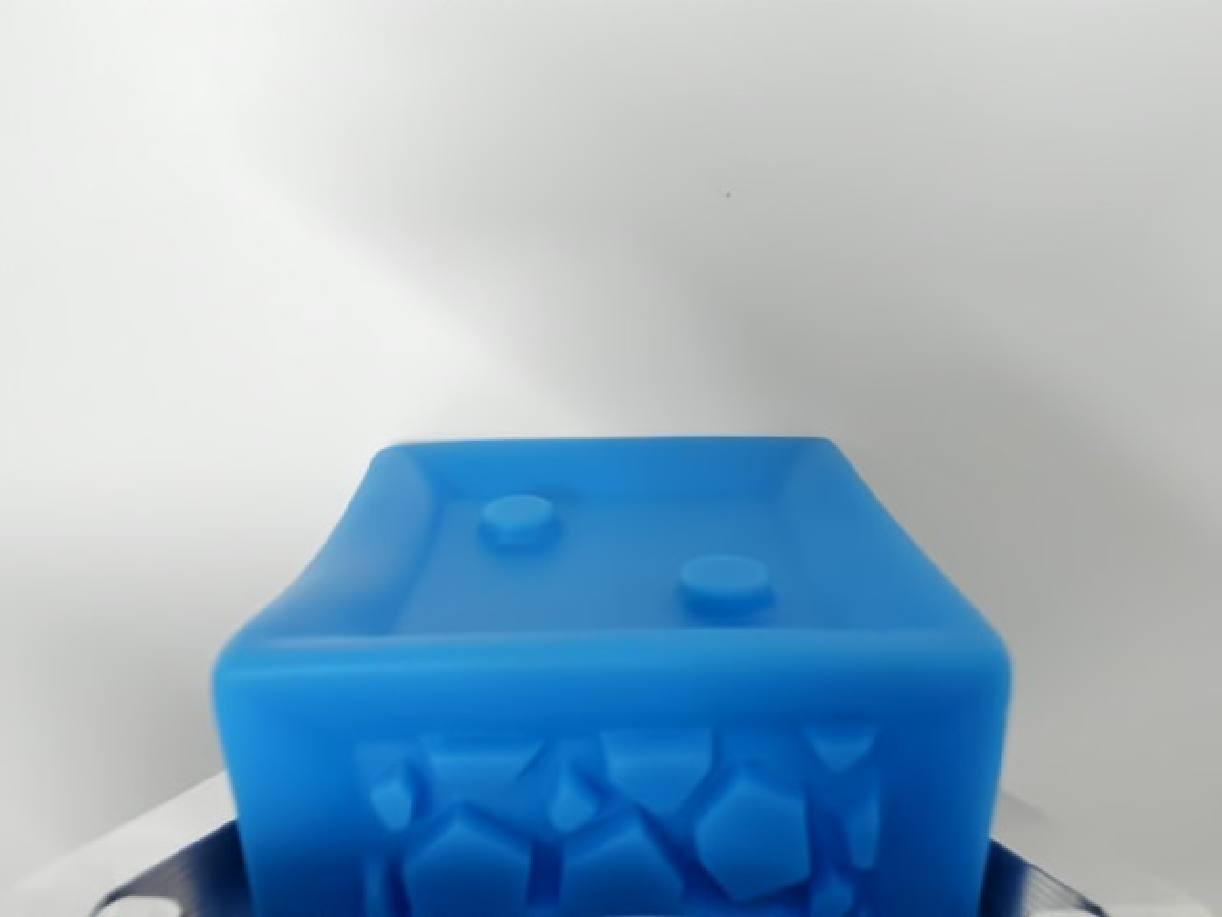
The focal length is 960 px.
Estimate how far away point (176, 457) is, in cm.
11.1
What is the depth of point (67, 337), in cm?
10.7
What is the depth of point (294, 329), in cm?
10.7
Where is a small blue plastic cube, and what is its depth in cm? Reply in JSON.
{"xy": [569, 677], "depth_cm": 6.8}
